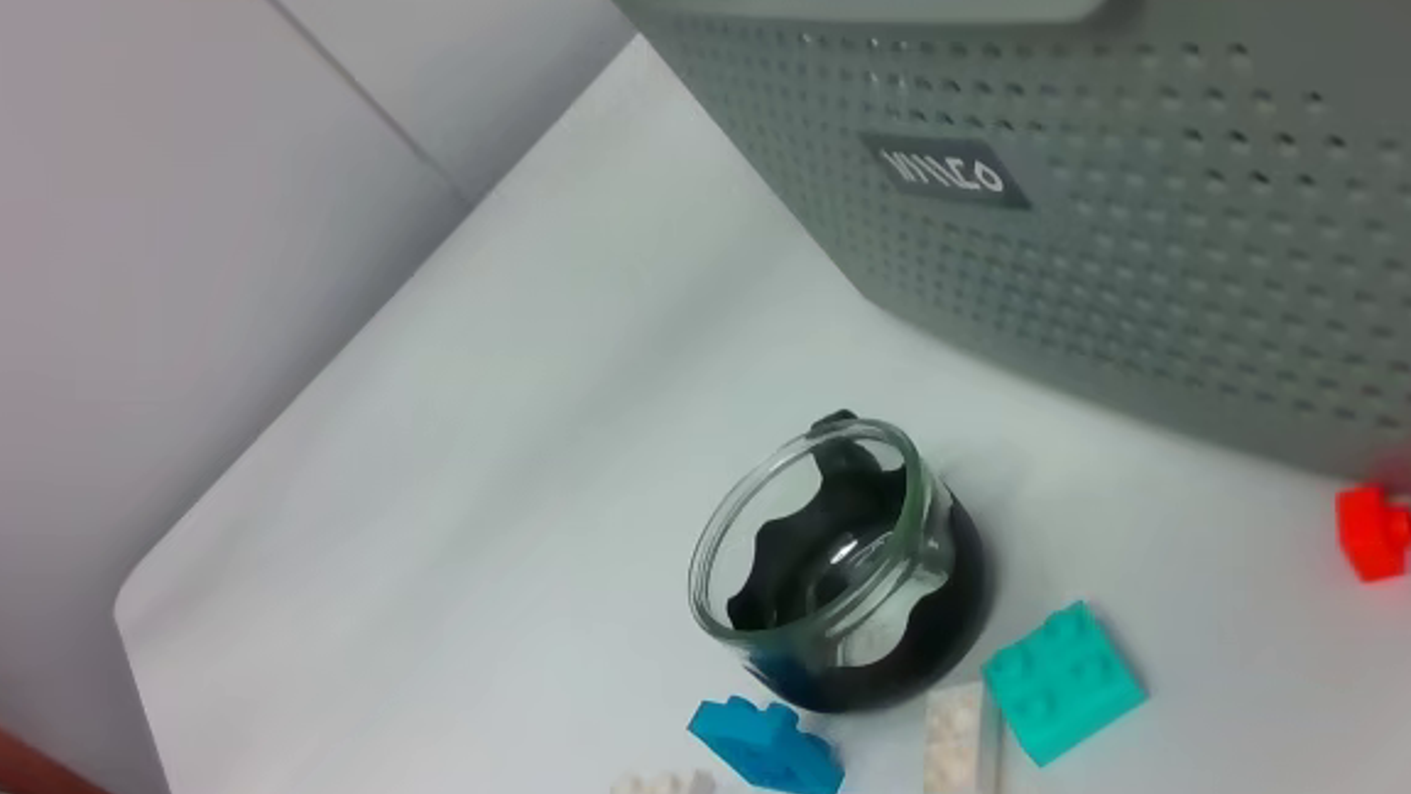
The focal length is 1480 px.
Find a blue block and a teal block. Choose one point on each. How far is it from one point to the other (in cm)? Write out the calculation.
Blue block: at (763, 743), depth ≈ 39.0 cm
Teal block: at (1061, 682), depth ≈ 36.5 cm
Gap across the image ≈ 7.6 cm
Depth gap = 39.0 - 36.5 = 2.5 cm
Distance = √(gap across the image² + depth gap²) = √(7.6² + 2.5²) = 8.0 cm
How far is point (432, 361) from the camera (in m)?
0.740
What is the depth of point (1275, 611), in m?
0.352
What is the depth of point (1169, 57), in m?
0.237
